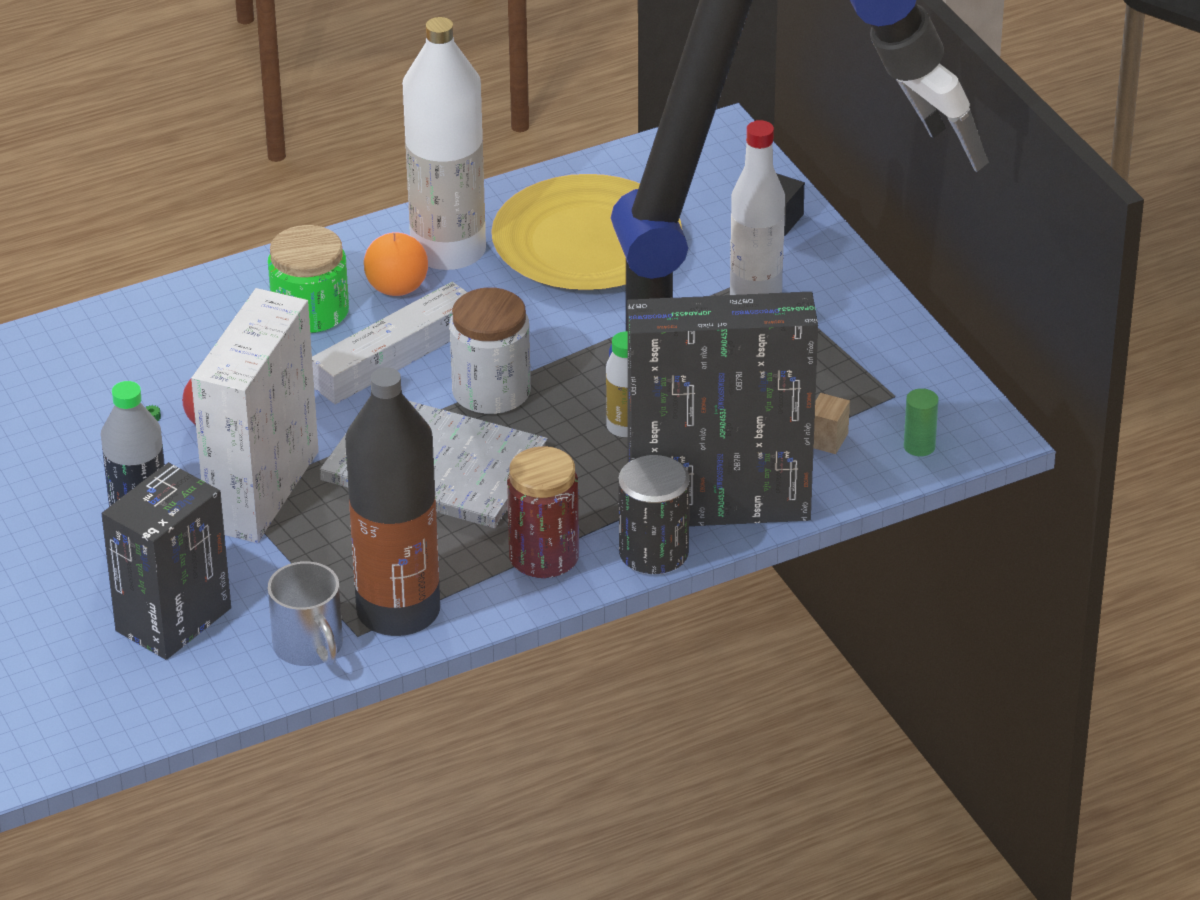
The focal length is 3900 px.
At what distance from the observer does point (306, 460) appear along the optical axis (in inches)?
166.58

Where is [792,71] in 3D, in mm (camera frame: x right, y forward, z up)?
(233, 4724, 459)

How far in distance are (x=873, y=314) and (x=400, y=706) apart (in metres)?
0.98

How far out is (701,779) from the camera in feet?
16.28

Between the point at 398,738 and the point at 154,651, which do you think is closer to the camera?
the point at 154,651

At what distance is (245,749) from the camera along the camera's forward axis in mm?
5008

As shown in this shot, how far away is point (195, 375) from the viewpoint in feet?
13.22

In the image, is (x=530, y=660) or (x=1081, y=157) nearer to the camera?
(x=1081, y=157)

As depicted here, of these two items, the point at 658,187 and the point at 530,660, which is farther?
the point at 530,660

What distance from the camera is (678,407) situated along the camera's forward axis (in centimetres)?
405.2

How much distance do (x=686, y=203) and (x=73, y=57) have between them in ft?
6.16

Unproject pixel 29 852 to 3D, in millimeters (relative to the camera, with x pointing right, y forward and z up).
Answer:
(-713, 4872, -503)

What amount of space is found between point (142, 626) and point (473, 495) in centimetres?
39.9

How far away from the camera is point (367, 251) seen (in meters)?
4.45

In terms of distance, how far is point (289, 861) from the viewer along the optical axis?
485.7 cm

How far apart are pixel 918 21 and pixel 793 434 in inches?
17.87

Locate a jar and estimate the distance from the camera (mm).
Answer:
(311, 272), 4361 mm

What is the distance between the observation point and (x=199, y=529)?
396.2 cm
